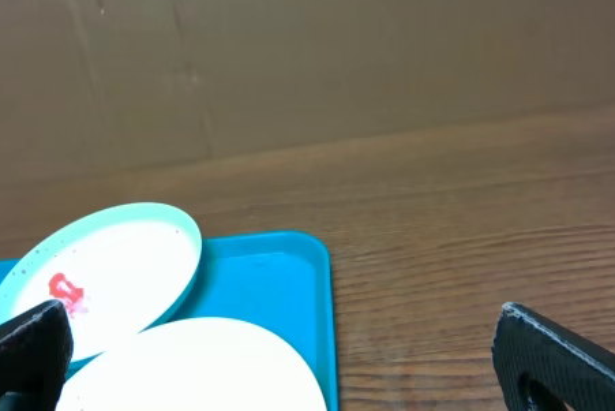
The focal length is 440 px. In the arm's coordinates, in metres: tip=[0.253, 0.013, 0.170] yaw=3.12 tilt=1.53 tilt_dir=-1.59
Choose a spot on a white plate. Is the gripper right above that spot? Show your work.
White plate: at (209, 363)
Spot straight below the gripper: below the picture
Offset right in the picture ≈ -0.082 m
Offset up in the picture ≈ 0.143 m
Picture right, in the arm's axes = (cos(yaw), sin(yaw)) = (cos(3.12), sin(3.12)) = (-1.000, 0.022)
Picture up, in the arm's axes = (-sin(yaw), cos(yaw)) = (-0.022, -1.000)
Move = offset right · picture right + offset up · picture up = -0.082 · (-1.000, 0.022) + 0.143 · (-0.022, -1.000) = (0.079, -0.145) m
New position = tip + move = (0.253, 0.013) + (0.079, -0.145) = (0.332, -0.132) m
Distance to move = √(0.079² + (-0.145)²) = 0.165 m
Lined up (within 0.02 m)? 0.165 ≥ 0.02, so no
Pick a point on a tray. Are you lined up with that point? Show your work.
Tray: at (263, 279)
Spot straight below the gripper: below the picture
Offset right in the picture ≈ -0.047 m
Offset up in the picture ≈ 0.229 m
Picture right, in the arm's axes = (cos(yaw), sin(yaw)) = (cos(3.12), sin(3.12)) = (-1.000, 0.022)
Picture up, in the arm's axes = (-sin(yaw), cos(yaw)) = (-0.022, -1.000)
Move = offset right · picture right + offset up · picture up = -0.047 · (-1.000, 0.022) + 0.229 · (-0.022, -1.000) = (0.042, -0.230) m
New position = tip + move = (0.253, 0.013) + (0.042, -0.230) = (0.295, -0.217) m
Distance to move = √(0.042² + (-0.230)²) = 0.234 m
Lined up (within 0.02 m)? 0.234 ≥ 0.02, so no
